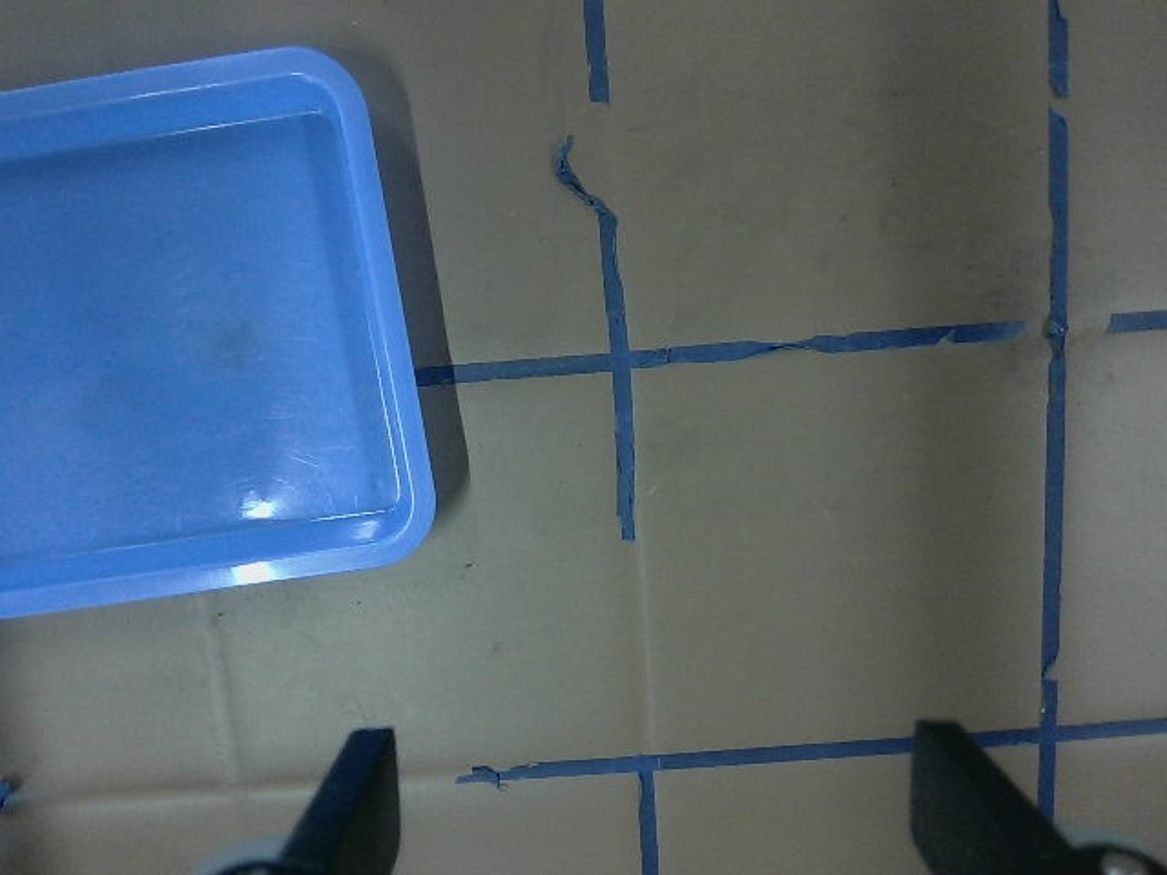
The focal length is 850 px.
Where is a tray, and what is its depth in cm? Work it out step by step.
Pixel: (185, 329)
Edges: (150, 68), (222, 588)
Span in the image = √((222 − 150)² + (588 − 68)²) = 525 px
Physical span ≈ 26.7 cm
Distance = focal length × physical span / span in the image = 850 × 26.7 / 525 = 43.2 cm
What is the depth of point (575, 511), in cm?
47.9
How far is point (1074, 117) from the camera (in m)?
0.44
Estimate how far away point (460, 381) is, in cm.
46.6
